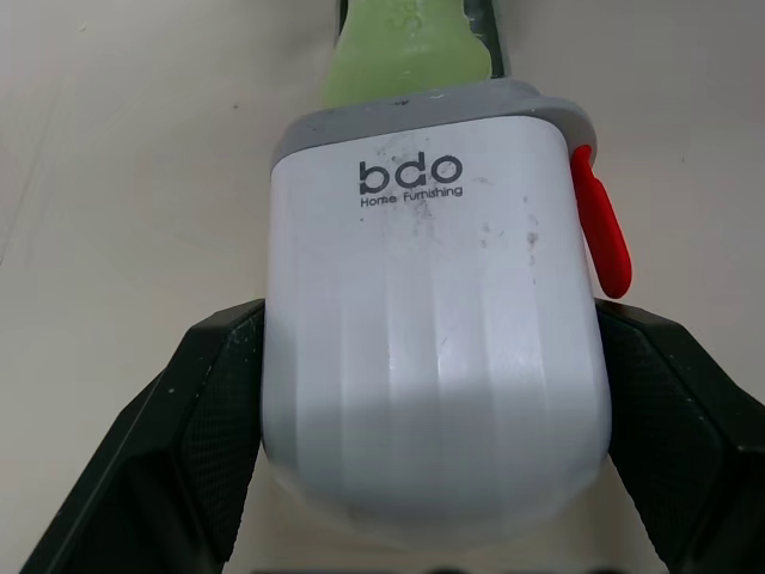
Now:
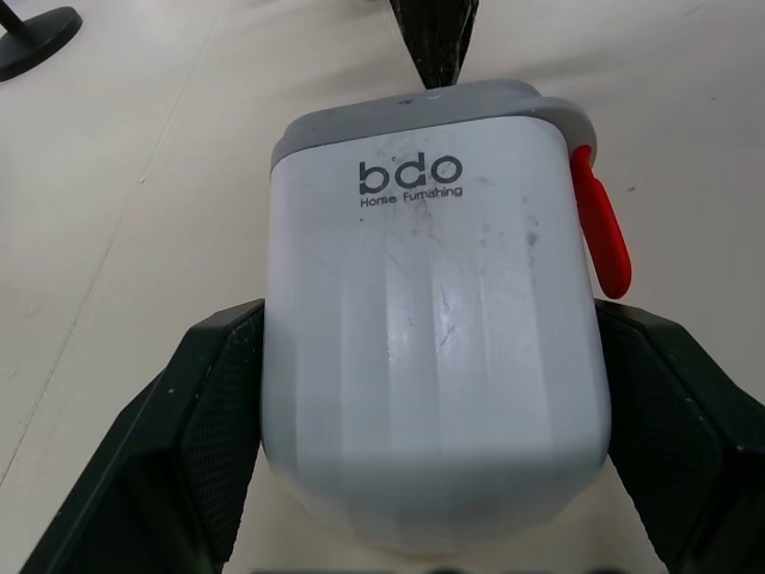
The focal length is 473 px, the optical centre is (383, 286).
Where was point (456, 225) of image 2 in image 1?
moved
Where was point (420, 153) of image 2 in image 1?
moved
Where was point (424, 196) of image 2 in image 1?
moved
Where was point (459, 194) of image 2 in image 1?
moved
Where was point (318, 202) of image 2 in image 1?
moved
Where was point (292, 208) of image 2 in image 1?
moved
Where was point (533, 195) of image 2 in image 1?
moved
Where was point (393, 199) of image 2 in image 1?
moved
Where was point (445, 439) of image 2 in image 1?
moved
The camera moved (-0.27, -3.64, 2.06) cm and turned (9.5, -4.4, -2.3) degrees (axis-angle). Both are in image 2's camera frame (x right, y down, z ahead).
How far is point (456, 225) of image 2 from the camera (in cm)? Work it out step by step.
Same point in image 1: it moved, so can't triangulate
Depth by eye: about 8.2 cm
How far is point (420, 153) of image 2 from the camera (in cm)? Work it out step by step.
Same point in image 1: it moved, so can't triangulate
Depth by eye: about 8.9 cm
